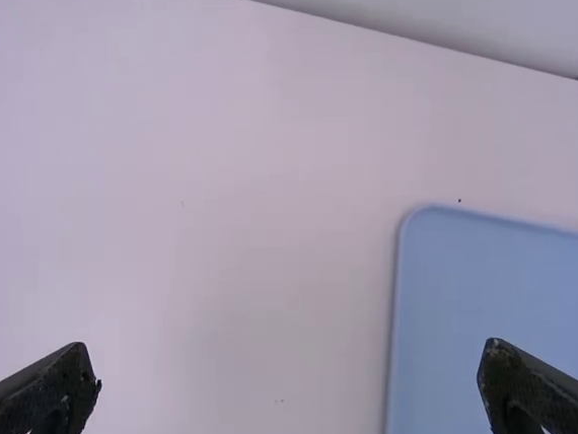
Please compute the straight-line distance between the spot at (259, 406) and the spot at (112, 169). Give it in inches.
8.5in

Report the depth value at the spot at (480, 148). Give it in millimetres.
388mm

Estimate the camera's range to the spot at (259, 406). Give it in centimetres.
29.7cm

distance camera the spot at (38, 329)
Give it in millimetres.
280mm

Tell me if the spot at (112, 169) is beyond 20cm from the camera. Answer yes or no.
yes

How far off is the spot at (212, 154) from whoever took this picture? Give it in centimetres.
33.4cm

